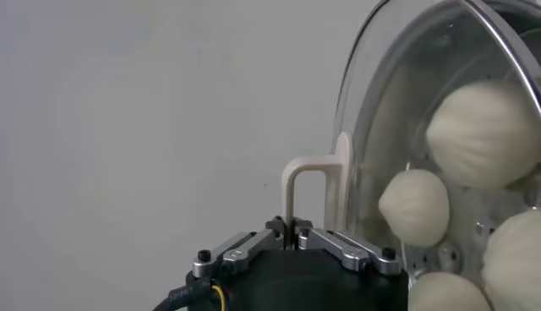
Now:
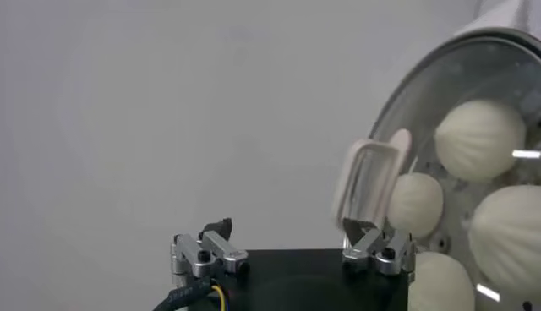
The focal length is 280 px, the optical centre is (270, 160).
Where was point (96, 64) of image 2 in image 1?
[47, 99]
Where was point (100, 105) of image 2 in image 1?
[62, 142]
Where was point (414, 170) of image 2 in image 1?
[411, 167]
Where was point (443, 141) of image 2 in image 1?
[435, 145]
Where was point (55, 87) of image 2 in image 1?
[10, 133]
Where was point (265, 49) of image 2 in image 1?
[225, 42]
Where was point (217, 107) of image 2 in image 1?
[186, 119]
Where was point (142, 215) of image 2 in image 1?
[135, 248]
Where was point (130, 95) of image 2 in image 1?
[91, 125]
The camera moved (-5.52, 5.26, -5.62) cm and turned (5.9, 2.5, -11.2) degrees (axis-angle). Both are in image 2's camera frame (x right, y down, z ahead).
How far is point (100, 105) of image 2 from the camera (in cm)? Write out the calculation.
Same point in image 1: (62, 142)
Lens distortion: small
Corrected for the turn = (62, 142) rotated by (-5.9, -2.5, 11.2) degrees = (49, 128)
Shift in x = 49 - 100 = -51 px
Pixels from centre = 49 - 270 = -221 px
Depth = (focal length · move right - pixels from centre · move ahead) / shift = (280 · (-5.52) - (-221) · (-5.62)) / (-51) = (-1545.6 - 1242.02) / (-51) = -2787.62 / (-51) = 54.7 cm
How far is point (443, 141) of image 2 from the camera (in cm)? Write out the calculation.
Same point in image 1: (435, 145)
Lens distortion: small
Corrected for the turn = (435, 145) rotated by (-5.9, -2.5, 11.2) degrees = (417, 204)
Shift in y = 204 - 141 = 63 px
Pixels from centre = 204 - 160 = 44 px
Depth = (focal length · move down - pixels from centre · move ahead) / shift = (280 · 5.26 - 44 · (-5.62)) / 63 = (1472.8 - (-247.28)) / 63 = 1720.08 / 63 = 27.3 cm
